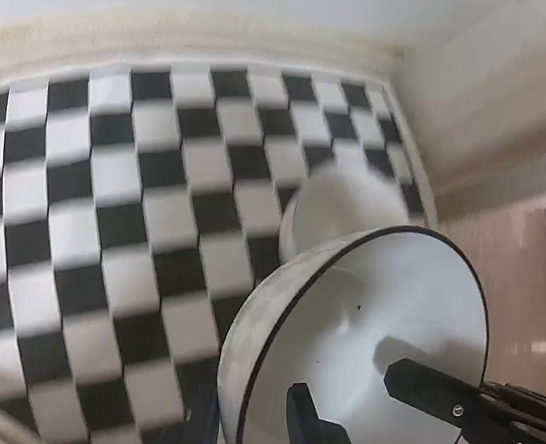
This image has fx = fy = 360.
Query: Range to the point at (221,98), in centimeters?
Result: 31.4 cm
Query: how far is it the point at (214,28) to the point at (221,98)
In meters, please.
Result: 0.083 m
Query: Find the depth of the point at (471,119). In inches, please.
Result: 14.6 in
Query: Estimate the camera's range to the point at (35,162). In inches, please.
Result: 9.2 in
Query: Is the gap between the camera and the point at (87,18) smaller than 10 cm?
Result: nope
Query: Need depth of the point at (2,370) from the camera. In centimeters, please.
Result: 18.2 cm
